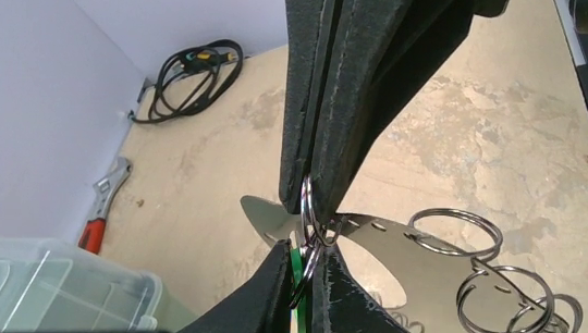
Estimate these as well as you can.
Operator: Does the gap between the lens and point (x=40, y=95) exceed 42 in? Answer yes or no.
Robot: No
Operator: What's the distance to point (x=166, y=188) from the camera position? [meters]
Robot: About 0.708 m
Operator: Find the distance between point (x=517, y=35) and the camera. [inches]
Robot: About 21.6 in
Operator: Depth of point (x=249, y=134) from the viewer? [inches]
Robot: About 27.1 in
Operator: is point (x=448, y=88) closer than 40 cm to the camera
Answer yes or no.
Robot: No
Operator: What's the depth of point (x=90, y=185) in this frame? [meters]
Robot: About 0.810 m
